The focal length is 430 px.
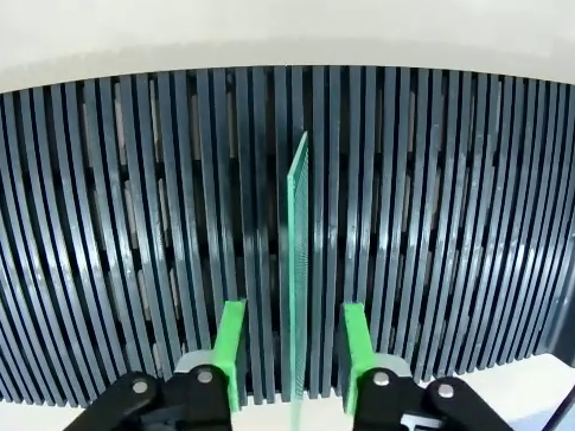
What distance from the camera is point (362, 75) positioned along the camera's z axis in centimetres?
17.4

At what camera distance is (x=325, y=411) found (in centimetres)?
26.0

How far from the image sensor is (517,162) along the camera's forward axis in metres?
0.198

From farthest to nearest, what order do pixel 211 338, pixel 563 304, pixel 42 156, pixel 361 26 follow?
pixel 563 304 > pixel 211 338 > pixel 361 26 > pixel 42 156

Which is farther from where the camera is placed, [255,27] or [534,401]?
[534,401]

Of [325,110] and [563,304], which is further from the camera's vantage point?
[563,304]

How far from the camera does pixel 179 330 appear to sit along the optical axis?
0.205 metres

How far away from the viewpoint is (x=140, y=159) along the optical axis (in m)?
0.173

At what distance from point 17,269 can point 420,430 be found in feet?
0.623

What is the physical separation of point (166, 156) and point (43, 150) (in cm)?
5.7

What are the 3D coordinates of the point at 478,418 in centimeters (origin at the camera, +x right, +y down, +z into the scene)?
(4.5, 4.9, 8.6)

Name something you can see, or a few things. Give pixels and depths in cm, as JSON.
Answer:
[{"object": "black ribbed rack", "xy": [87, 224], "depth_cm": 17.6}]

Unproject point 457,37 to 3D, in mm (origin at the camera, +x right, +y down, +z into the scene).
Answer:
(87, -91, 191)

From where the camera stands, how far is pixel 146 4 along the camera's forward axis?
16.8 centimetres

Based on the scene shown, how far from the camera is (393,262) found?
0.205 meters

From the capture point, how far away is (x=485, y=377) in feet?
0.900

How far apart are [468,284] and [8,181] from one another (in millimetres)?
238

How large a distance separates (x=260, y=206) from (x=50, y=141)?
9.9 cm
